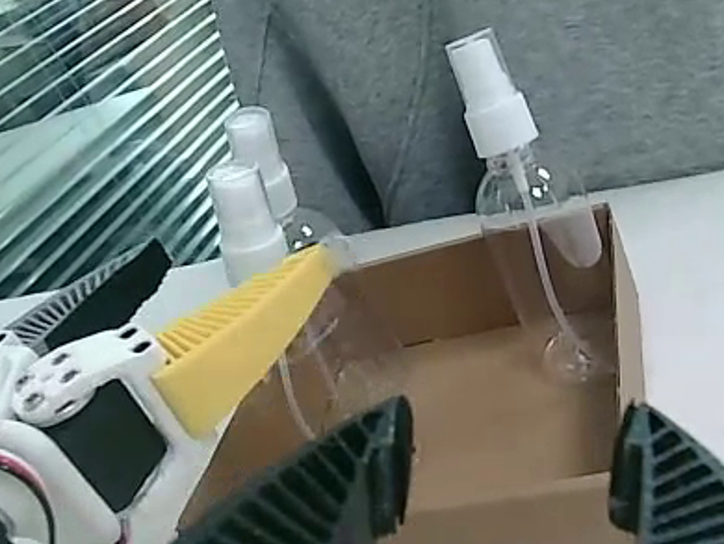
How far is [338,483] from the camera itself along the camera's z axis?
111 mm

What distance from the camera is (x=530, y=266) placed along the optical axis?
1.108 ft

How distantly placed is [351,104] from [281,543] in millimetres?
451

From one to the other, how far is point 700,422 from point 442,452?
110 millimetres

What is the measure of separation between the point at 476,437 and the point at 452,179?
0.232 m

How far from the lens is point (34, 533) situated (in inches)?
8.86

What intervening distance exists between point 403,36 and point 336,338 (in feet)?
0.639

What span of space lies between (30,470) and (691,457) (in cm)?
15.8

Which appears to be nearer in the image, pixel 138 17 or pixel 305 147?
pixel 305 147

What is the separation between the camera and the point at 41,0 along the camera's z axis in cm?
110.8

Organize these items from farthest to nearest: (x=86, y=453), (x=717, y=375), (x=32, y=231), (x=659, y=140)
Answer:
(x=32, y=231)
(x=659, y=140)
(x=717, y=375)
(x=86, y=453)

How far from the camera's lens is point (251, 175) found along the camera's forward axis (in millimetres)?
298

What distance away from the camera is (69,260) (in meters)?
1.011

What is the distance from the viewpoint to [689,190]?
0.462 m

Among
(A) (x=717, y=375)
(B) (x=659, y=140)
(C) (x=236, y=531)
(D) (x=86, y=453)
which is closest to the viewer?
(C) (x=236, y=531)

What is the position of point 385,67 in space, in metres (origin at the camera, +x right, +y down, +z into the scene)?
(0.014, -0.121, 0.501)

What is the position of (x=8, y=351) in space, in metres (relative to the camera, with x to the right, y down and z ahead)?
(-0.095, 0.022, 0.240)

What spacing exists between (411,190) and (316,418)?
0.783 ft

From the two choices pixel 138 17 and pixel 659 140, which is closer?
pixel 659 140

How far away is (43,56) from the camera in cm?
110.2

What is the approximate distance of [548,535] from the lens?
0.830 feet

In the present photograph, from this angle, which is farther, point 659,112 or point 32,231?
point 32,231

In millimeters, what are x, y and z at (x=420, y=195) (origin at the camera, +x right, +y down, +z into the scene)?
(40, -52, 572)
